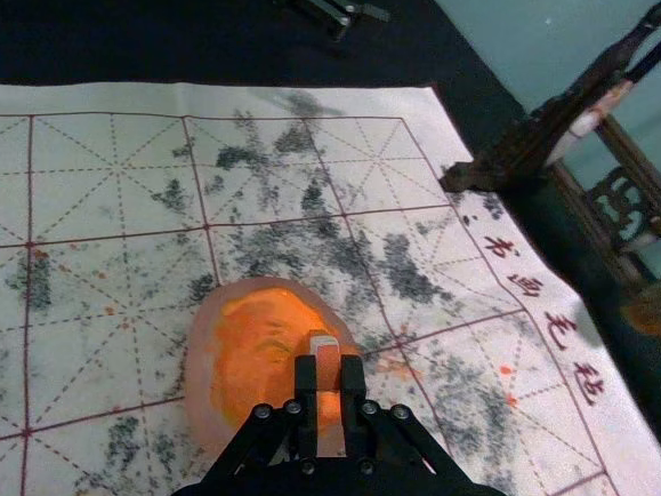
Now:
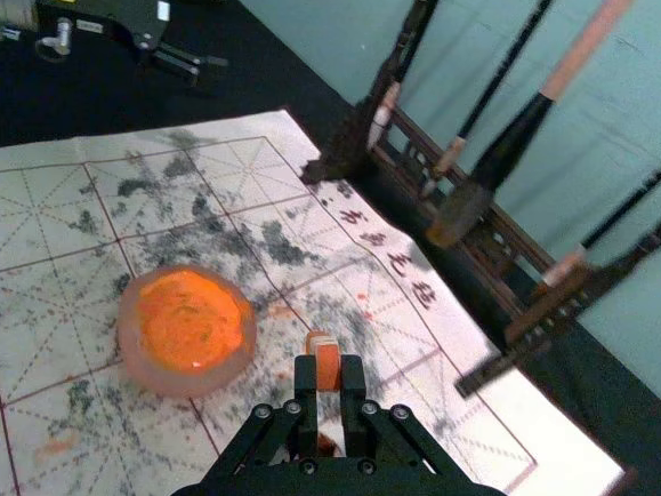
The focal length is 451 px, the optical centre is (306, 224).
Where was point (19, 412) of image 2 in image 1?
[47, 447]
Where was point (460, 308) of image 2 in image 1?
[637, 412]
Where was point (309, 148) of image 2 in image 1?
[455, 142]
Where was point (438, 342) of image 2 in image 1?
[603, 460]
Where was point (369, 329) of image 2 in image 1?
[510, 422]
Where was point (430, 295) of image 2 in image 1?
[597, 385]
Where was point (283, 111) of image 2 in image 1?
[428, 89]
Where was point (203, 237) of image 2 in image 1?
[311, 241]
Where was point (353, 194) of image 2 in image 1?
[503, 215]
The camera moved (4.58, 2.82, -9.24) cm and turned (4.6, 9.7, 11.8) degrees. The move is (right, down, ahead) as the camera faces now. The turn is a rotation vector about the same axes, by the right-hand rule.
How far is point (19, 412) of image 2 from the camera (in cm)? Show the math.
Match in image 1: (47, 447)
Lens distortion: small
Corrected for the turn = (47, 447) rotated by (-4.6, -9.7, -11.8) degrees = (-17, 591)
Parallax in y = 591 − 412 = 179 px
Pixels from centre = 591 − 224 = 367 px
Depth = (focal length × move down − pixels from centre × move ahead) / parallax = (451 × 2.82 − 367 × (-9.24)) / 179 = (1271.82 − (-3391.08)) / 179 = 4662.9 / 179 = 26.0 cm
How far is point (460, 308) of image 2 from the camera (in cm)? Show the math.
Match in image 1: (637, 412)
Lens distortion: small
Corrected for the turn = (637, 412) rotated by (-4.6, -9.7, -11.8) degrees = (571, 373)
Parallax in x = 571 − 460 = 111 px
Pixels from centre = 571 − 306 = 265 px
Depth = (focal length × move right − pixels from centre × move ahead) / parallax = (451 × 4.58 − 265 × (-9.24)) / 111 = (2065.58 − (-2448.6)) / 111 = 4514.18 / 111 = 40.7 cm
